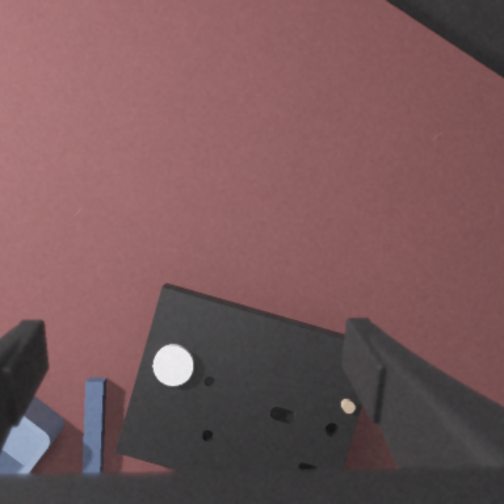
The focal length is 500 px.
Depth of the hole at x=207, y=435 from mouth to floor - 1.3 cm
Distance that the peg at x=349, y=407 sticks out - 0.8 cm
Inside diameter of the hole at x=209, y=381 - 0.9 cm
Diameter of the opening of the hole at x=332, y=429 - 1.3 cm
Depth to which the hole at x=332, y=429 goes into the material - 1.5 cm
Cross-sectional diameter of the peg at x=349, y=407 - 1.0 cm
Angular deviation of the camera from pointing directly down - 4°
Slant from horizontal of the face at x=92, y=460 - 1°
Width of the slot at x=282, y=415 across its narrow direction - 1.2 cm
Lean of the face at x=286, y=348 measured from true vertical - 90°
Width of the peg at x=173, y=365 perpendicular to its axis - 3.5 cm
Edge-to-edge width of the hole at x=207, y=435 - 1.1 cm
